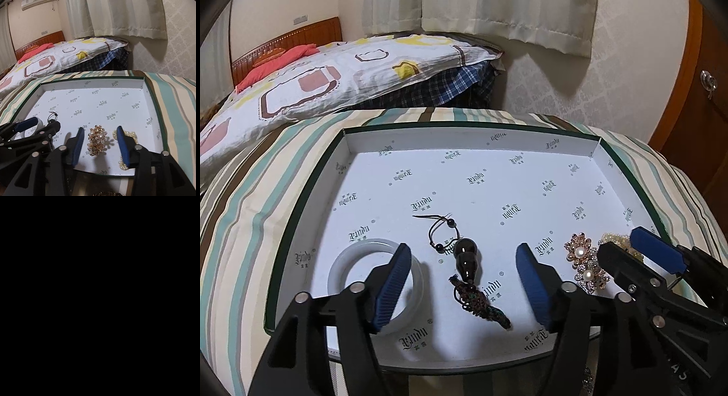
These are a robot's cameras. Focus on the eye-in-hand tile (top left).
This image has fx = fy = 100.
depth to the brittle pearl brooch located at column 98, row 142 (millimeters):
139
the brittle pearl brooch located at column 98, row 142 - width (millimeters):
27
